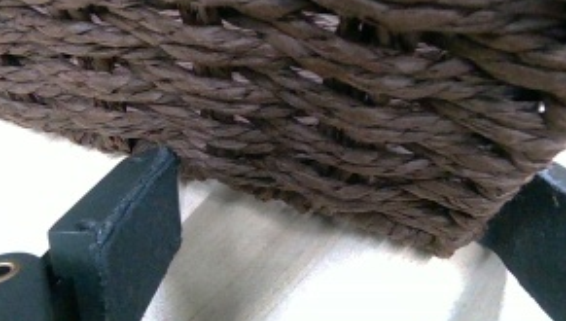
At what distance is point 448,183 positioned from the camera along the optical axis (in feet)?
0.22

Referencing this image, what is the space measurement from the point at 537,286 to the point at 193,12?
0.07 meters

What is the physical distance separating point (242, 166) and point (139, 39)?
29 mm

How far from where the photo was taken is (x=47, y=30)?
0.236 feet

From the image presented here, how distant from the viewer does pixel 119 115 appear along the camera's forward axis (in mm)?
84

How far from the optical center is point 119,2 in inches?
2.52

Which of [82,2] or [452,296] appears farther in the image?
[452,296]

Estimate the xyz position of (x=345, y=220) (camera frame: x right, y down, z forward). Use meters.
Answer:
(0.016, 0.015, 0.107)

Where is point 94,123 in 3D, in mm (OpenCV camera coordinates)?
(-40, -8, 89)

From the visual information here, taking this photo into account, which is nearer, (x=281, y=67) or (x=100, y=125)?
(x=281, y=67)

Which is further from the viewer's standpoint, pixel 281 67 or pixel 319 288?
pixel 319 288

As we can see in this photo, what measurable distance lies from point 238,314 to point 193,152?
0.131 ft

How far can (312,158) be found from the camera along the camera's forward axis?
0.08 metres

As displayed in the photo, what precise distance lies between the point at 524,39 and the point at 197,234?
0.249ft

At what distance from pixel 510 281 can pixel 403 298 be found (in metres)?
0.03

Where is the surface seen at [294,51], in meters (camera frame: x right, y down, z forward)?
(0.002, -0.016, 0.060)

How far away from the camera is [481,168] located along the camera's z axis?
62mm

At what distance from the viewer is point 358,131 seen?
65mm

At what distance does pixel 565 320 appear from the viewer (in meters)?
0.07

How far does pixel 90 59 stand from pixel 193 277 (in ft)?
0.17

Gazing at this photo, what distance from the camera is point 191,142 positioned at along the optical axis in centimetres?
8.3
